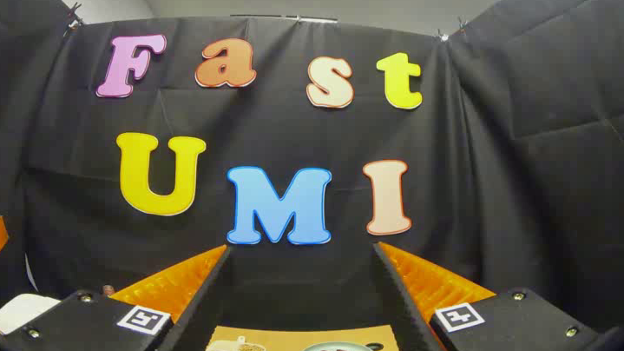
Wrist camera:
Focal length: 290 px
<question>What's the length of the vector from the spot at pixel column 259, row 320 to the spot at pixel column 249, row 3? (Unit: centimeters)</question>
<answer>The distance is about 291.6 centimeters.</answer>
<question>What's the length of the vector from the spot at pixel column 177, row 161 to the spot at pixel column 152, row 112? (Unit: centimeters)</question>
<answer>The distance is about 22.9 centimeters.</answer>
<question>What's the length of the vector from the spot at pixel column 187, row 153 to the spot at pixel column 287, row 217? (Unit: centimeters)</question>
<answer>The distance is about 41.1 centimeters.</answer>
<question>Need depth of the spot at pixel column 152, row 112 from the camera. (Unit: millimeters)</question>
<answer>Its depth is about 855 millimeters.</answer>
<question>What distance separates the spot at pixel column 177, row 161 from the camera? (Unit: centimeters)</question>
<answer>About 85.4 centimeters.</answer>
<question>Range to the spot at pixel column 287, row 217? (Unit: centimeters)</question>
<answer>The depth is 91.4 centimeters.</answer>
